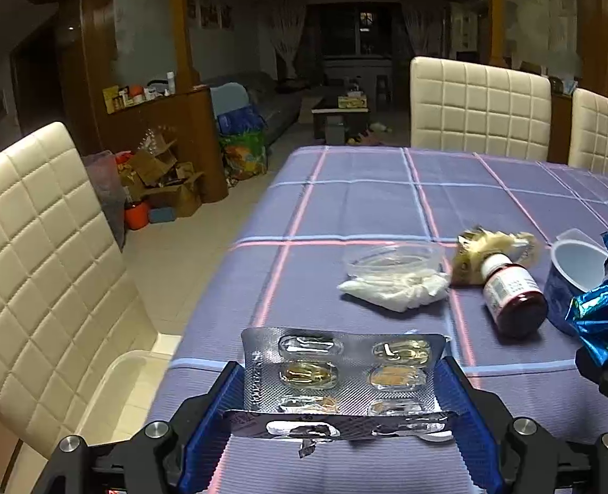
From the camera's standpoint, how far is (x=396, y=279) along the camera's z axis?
0.245m

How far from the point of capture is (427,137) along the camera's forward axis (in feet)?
2.432

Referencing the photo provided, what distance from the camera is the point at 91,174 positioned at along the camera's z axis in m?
1.779

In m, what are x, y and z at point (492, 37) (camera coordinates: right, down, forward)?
(1.125, -1.373, 1.498)

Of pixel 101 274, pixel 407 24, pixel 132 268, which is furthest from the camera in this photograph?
pixel 407 24

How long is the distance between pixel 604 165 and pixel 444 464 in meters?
0.997

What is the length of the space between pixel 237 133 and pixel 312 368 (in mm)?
2710

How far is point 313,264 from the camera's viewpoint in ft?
1.046

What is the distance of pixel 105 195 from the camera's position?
1.895 meters

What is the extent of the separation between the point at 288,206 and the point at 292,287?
16.9 centimetres

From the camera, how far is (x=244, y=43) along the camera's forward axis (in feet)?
15.095

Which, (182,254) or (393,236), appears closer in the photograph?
(393,236)

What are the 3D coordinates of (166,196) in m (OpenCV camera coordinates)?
(-0.994, -0.378, 2.201)

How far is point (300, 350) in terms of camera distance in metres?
0.108

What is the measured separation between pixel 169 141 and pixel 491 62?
88.96 inches

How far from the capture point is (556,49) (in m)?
1.520

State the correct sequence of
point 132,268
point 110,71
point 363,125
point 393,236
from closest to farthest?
point 393,236 < point 132,268 < point 110,71 < point 363,125

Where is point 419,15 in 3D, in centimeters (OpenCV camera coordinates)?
(180.3, -403.7, 432.2)

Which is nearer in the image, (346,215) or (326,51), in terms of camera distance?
(346,215)

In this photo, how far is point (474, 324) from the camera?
0.752ft

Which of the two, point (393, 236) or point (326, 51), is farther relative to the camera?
point (326, 51)

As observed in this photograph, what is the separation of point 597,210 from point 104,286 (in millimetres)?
875

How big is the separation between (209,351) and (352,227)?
21.3cm
